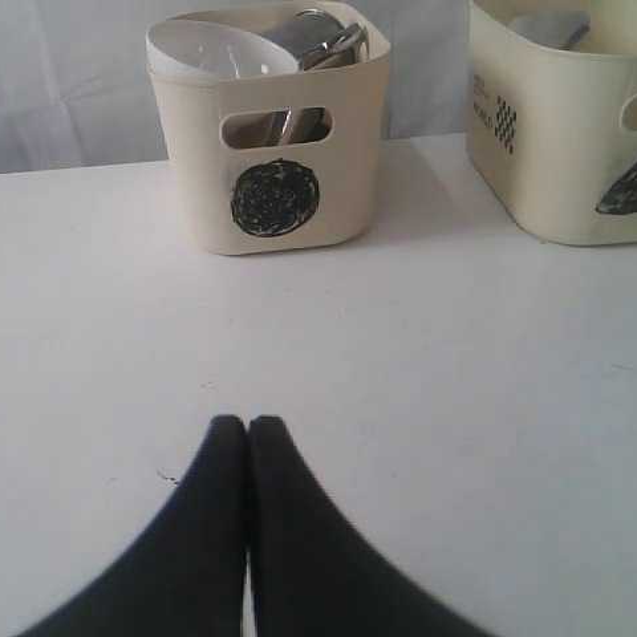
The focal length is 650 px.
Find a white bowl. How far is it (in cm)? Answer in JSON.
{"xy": [215, 45], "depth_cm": 59.9}
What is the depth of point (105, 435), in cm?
39.6
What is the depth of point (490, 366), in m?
0.425
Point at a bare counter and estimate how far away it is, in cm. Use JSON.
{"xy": [16, 333], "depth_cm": 50.2}
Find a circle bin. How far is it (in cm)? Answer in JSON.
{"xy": [347, 174], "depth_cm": 53.8}
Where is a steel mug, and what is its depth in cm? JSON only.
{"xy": [307, 32], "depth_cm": 58.5}
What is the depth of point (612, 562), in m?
0.302
